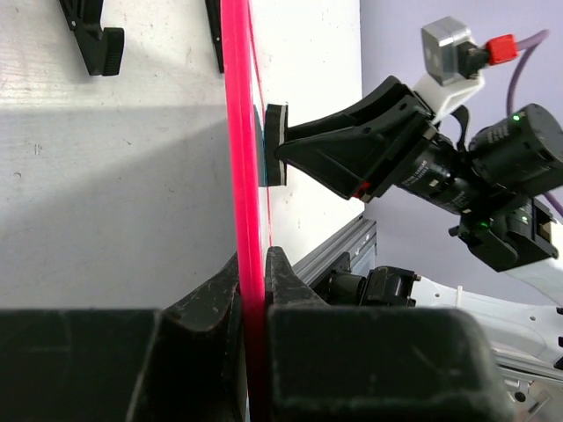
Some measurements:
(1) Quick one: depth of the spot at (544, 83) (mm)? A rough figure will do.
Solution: 612 millimeters.
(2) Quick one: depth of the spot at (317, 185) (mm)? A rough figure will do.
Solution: 571 millimeters.
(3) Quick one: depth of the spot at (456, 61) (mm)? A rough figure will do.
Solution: 259 millimeters.
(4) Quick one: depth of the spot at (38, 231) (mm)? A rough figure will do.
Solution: 219 millimeters.
